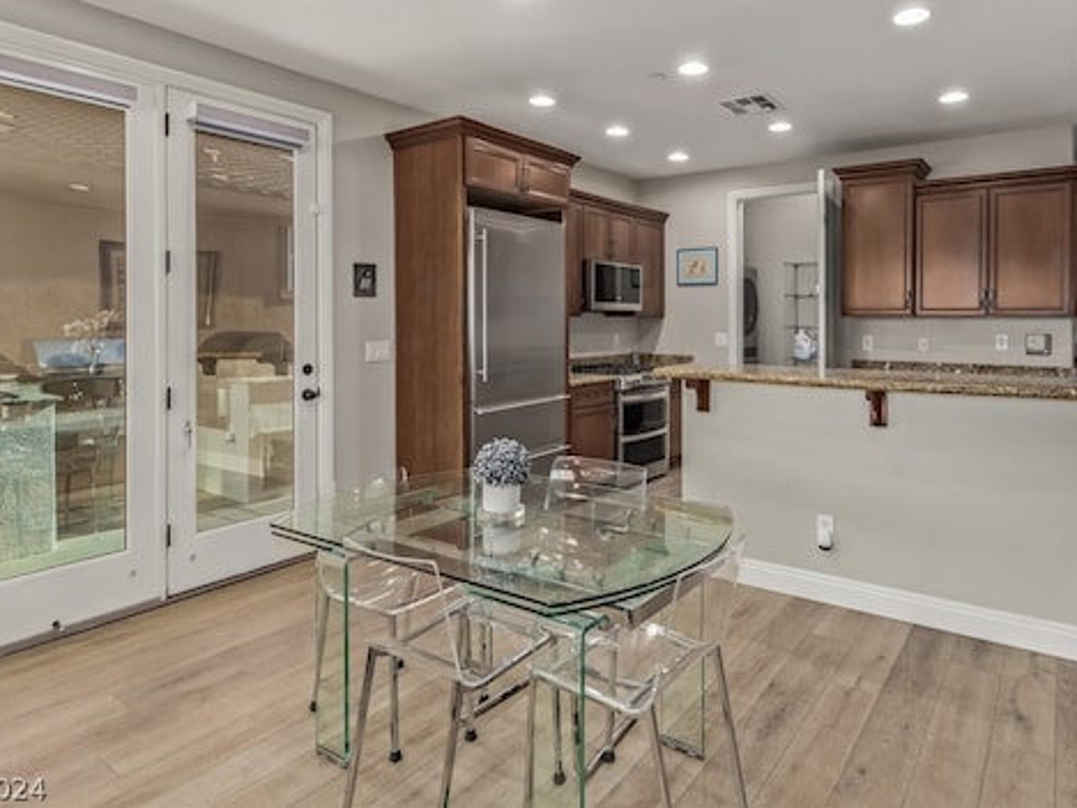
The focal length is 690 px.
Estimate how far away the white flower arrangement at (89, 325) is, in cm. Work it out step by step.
Edge pixels: (62, 325), (125, 322)
Actual span ≈ 27.3 cm
Apparent span = √((125 - 62)² + (325 - 322)²) = 63 px
Depth = focal length · actual span / apparent span = 690 · 27.3 / 63 = 299.0 cm
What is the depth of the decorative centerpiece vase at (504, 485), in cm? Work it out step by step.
Edge pixels: (500, 437), (500, 523)
Actual span ≈ 27.9 cm
Apparent span = 523 - 437 = 86 px
Depth = focal length · actual span / apparent span = 690 · 27.9 / 86 = 223.8 cm
